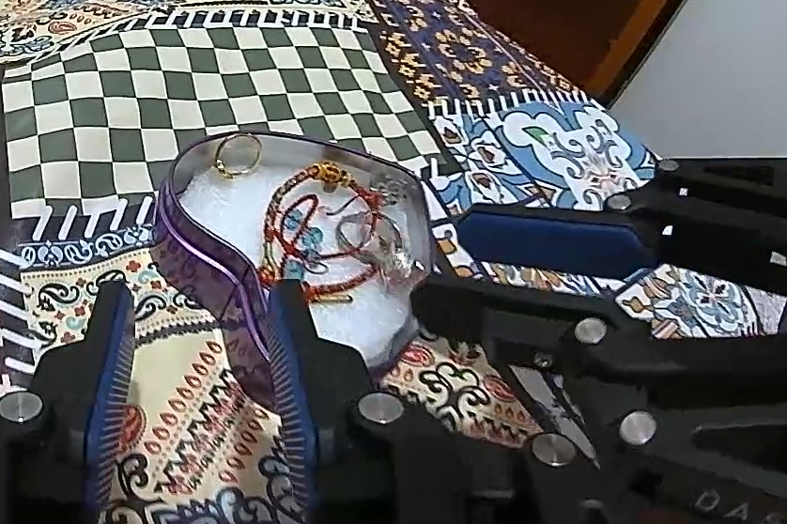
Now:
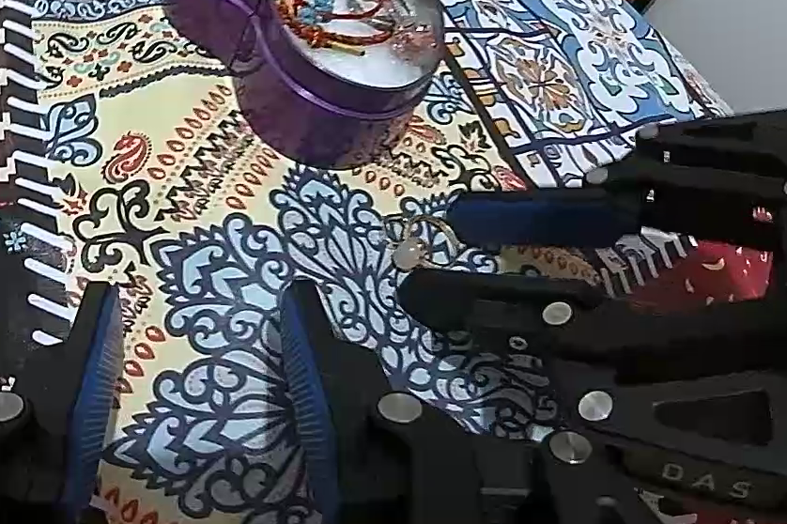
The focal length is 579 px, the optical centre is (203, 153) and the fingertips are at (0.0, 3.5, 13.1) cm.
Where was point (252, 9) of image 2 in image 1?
[238, 279]
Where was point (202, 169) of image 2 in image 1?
[195, 443]
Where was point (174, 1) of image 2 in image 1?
[161, 240]
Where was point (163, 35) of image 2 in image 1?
[152, 286]
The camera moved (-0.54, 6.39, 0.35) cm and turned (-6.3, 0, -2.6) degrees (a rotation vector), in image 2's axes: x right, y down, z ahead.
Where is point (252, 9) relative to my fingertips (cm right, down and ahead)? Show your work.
Match in image 1: (238, 279)
Lens distortion: small
With the camera's turn undone = (238, 279) rotated by (6.3, 0, 2.6) degrees = (233, 215)
Disparity in y = 215 - 9 = 206 px
Pixels from centre = 215 - 153 = 62 px
Depth = (focal length × move down - pixels from centre × move ahead) / disparity = (579 × 6.39 - 62 × 0.35) / 206 = (3699.81 - 21.7) / 206 = 3678.11 / 206 = 17.9 cm
Right of the camera = (x - centre x) × depth / focal length = (252 - 203) × 17.9 / 579 = 1.5 cm
Down from the camera = (y - centre y) × depth / focal length = (9 - 153) × 17.9 / 579 = -4.5 cm
From the fingertips = (right, down, depth) - fingertips = (1.5, -4.5, 17.9) - (0.0, 3.5, 13.1) = (1.5, -8.0, 4.8) cm
Is that point where the fingertips would close? no
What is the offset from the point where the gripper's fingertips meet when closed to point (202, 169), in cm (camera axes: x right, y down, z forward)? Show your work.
Match in image 1: (195, 443)
Lens distortion: too large to triangulate
Depth ≈ 16.2 cm
Right of the camera = (x - centre x) × depth / focal length = (202 - 203) × 16.2 / 579 = 0.0 cm
Down from the camera = (y - centre y) × depth / focal length = (169 - 153) × 16.2 / 579 = 0.4 cm
From the fingertips = (right, down, depth) - fingertips = (0.0, 0.4, 16.2) - (0.0, 3.5, 13.1) = (0.0, -3.1, 3.1) cm
Is that point where the fingertips would close? no
